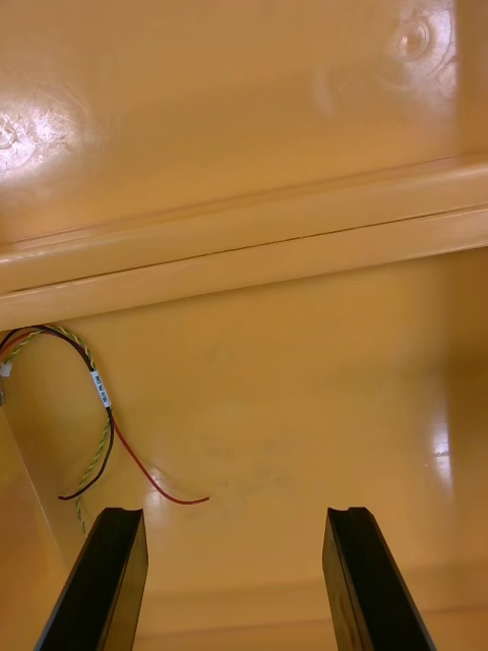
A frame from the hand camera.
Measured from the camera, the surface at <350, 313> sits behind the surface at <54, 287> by 66 millimetres.
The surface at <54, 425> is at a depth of 257 millimetres.
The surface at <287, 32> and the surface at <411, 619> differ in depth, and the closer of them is the surface at <411, 619>.
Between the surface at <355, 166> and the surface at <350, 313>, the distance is 78 millimetres.
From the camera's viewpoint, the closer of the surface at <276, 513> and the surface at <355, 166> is the surface at <355, 166>.
